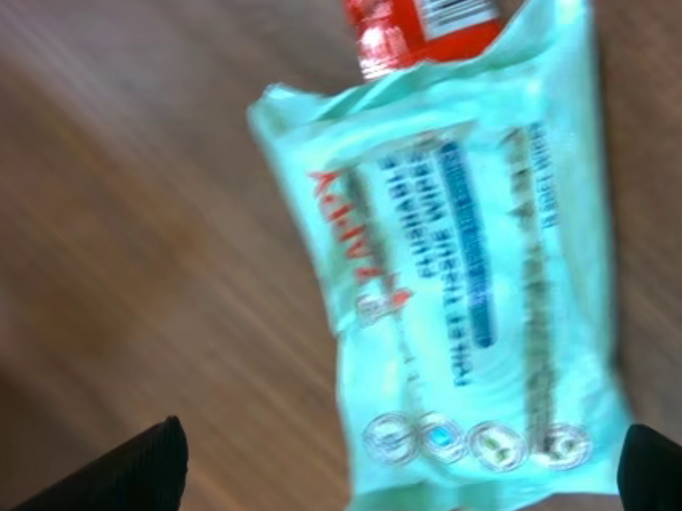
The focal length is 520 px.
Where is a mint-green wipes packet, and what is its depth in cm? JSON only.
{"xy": [441, 173], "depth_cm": 11.2}
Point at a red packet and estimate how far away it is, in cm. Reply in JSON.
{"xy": [424, 13], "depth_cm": 11.9}
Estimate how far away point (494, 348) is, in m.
0.120
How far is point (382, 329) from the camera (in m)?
0.126
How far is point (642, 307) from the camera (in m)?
0.136
